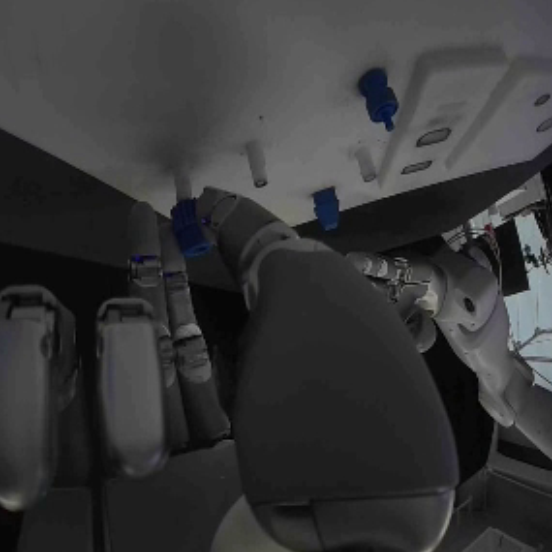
What distance is the point at (413,64) from the camera at? (Unit: centimetres)
9.8
What distance is the point at (289,186) from the camera at? (Unit: centimetres)
18.9
What distance is the point at (316,12) from the camera at? (Unit: centimetres)
7.0
What distance is the point at (117,223) from the camera at? (Unit: centimetres)
15.9
What distance is the point at (396,287) from the camera at? (Unit: centimetres)
29.1
What distance is the point at (339,132) from the camera at? (Unit: centimetres)
14.0
dist the point at (289,186) to the point at (117,223)? (Unit: centimetres)
12.6
what depth is the point at (403,283) at
(Unit: centimetres)
29.3
